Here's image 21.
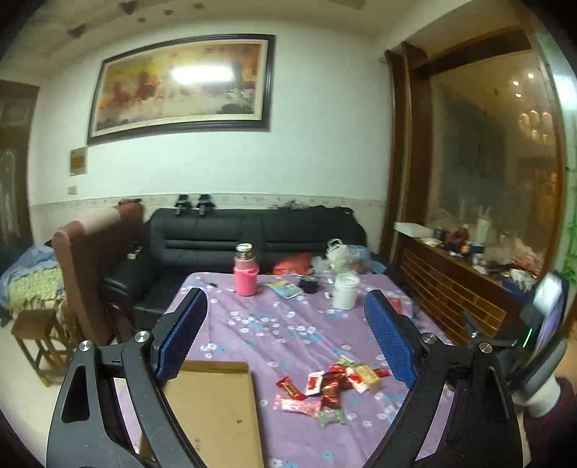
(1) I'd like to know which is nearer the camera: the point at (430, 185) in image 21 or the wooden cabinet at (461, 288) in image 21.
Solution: The wooden cabinet at (461, 288) in image 21
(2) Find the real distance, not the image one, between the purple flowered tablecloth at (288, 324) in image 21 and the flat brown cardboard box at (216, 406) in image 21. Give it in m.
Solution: Roughly 0.35 meters
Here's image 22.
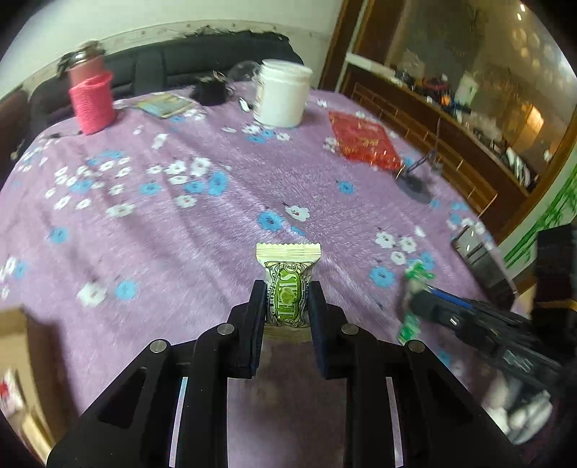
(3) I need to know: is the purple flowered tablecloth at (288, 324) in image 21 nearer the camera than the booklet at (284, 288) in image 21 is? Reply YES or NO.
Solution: YES
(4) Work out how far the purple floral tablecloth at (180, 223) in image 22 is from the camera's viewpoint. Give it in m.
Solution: Roughly 0.19 meters
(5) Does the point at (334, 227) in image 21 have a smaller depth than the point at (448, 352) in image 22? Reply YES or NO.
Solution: NO
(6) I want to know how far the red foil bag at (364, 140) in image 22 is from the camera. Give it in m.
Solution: Roughly 0.34 meters
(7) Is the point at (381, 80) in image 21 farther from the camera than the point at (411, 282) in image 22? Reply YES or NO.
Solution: YES
